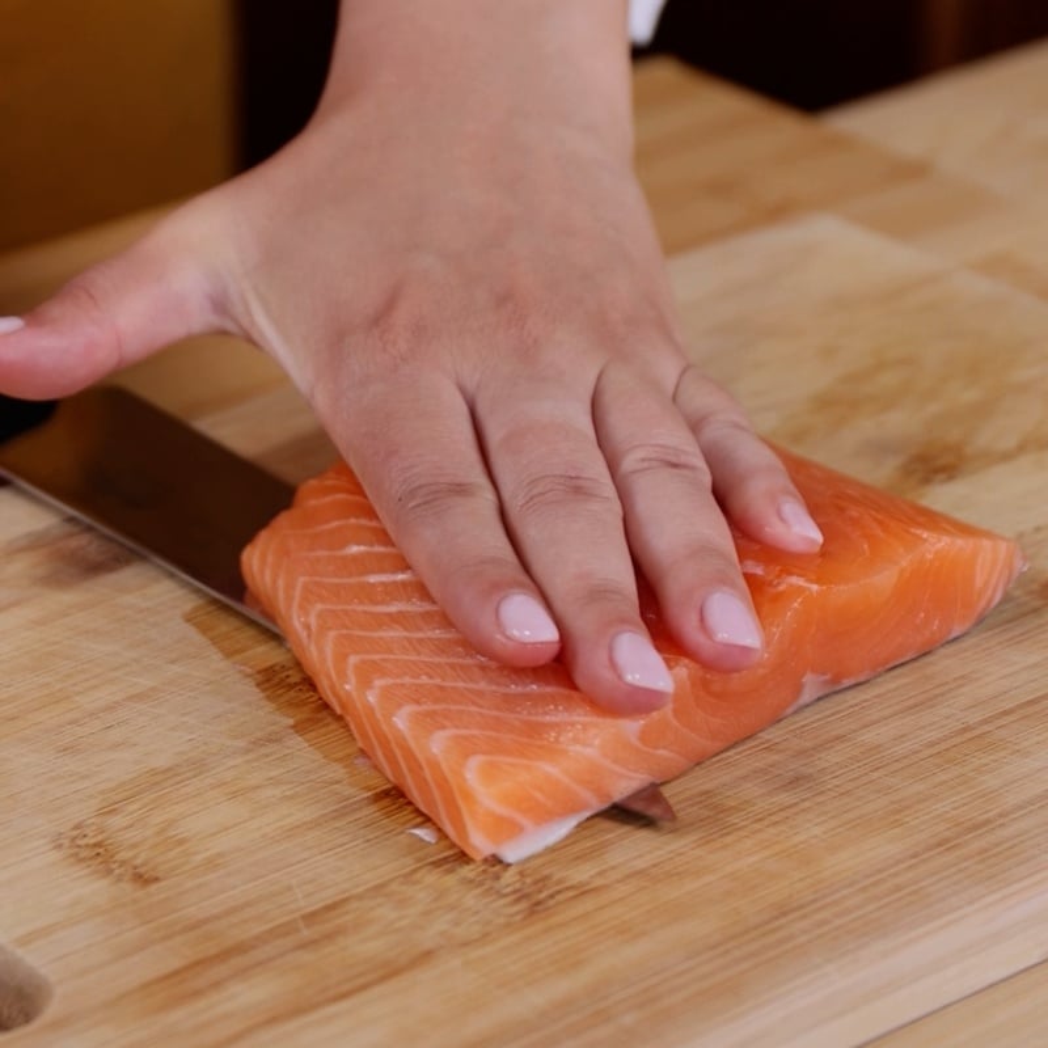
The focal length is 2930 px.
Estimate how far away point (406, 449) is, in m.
0.553
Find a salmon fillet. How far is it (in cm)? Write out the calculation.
Location: (541, 719)
Edge pixels: (321, 688), (1002, 594)
Size in pixels = √((1002 - 321)² + (688 - 594)²) = 687 px
Real size ≈ 12.3 cm
Depth = focal length × real size / size in pixels = 2930 × 12.3 / 687 = 52.5 cm
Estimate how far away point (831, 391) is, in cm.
64.0
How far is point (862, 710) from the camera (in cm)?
53.1
